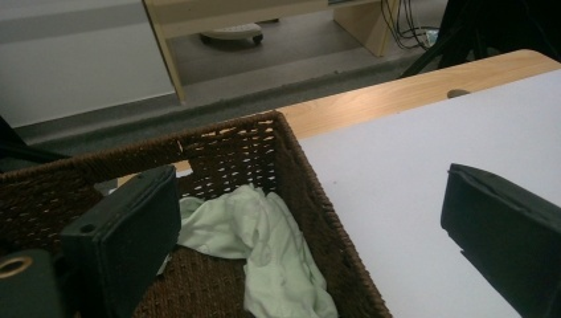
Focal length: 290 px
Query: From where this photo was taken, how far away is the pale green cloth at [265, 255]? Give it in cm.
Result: 22.9
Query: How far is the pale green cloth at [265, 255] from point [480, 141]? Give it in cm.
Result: 34.1
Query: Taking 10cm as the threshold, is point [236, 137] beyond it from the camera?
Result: yes
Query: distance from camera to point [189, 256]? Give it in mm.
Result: 283
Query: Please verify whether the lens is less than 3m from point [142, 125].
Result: yes
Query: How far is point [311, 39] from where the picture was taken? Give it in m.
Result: 1.864
